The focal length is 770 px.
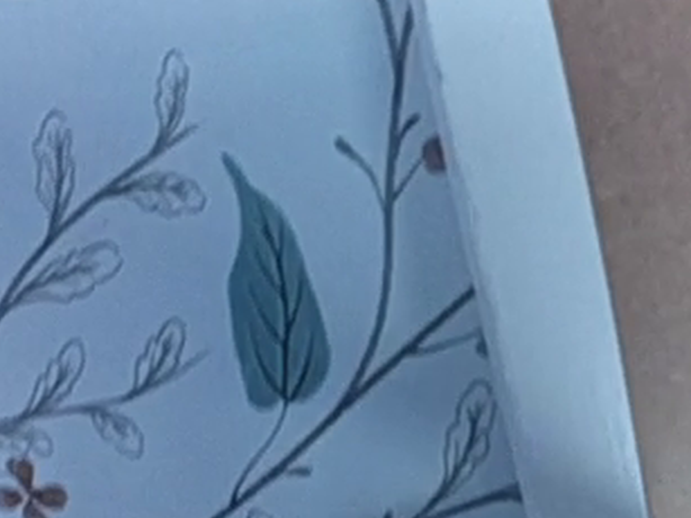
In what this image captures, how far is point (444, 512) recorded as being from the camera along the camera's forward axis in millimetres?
111

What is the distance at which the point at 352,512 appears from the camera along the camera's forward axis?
0.364 ft

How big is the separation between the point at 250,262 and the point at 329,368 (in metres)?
0.018

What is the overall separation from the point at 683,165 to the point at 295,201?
5.3cm

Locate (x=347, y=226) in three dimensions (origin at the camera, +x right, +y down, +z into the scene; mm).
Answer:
(0, -4, 105)

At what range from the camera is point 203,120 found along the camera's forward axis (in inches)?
4.06

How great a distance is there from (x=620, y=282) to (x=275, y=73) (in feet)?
0.178

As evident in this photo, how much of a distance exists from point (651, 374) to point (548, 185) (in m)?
0.031

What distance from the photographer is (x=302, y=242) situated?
10.5 cm

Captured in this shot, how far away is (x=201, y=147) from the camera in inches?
4.08

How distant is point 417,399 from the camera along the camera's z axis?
0.108 metres

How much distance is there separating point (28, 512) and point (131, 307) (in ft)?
0.130

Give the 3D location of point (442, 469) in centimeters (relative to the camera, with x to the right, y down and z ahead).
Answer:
(1.4, 3.1, 11.0)

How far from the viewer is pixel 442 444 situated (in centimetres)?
10.9

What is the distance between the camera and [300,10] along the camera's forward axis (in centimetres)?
10.1

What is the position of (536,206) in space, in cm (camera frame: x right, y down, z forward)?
(2.4, -0.7, 9.5)

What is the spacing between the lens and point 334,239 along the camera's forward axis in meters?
0.105

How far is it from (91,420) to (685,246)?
3.50 inches
